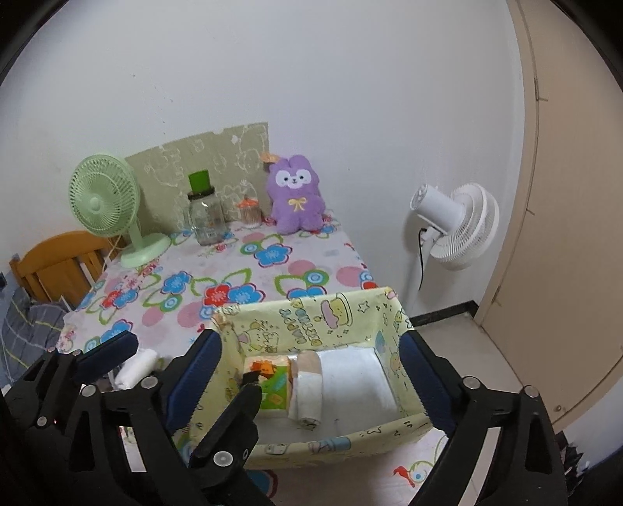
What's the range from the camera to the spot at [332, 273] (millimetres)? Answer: Looks like 451 millimetres.
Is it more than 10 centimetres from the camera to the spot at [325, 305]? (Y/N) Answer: Y
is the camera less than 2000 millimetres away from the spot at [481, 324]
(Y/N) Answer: Y
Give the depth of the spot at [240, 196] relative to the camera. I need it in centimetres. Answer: Roughly 67.4 centimetres from the viewpoint.
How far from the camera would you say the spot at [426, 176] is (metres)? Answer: Close to 0.720 metres.
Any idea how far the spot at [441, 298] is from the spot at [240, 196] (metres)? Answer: About 1.052 metres.
